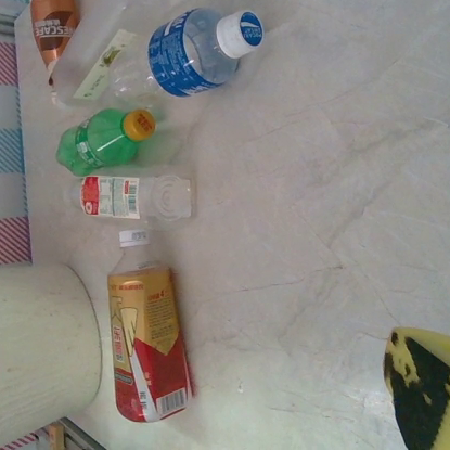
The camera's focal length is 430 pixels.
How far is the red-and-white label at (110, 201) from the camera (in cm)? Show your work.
True span ≈ 3.9 cm
Edges: (110, 216), (111, 177)
Span in pixels = √((111 - 110)² + (216 - 177)²) = 39 px
Distance from the camera = focal length × true span / span in pixels = 430 × 3.9 / 39 = 43.0 cm
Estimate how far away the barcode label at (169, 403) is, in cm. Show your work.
True span ≈ 3.0 cm
Edges: (158, 408), (186, 397)
Span in pixels = √((186 - 158)² + (408 - 397)²) = 30 px
Distance from the camera = focal length × true span / span in pixels = 430 × 3.0 / 30 = 43.0 cm
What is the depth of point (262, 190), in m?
0.349
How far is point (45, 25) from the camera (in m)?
0.553
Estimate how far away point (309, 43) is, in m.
0.309
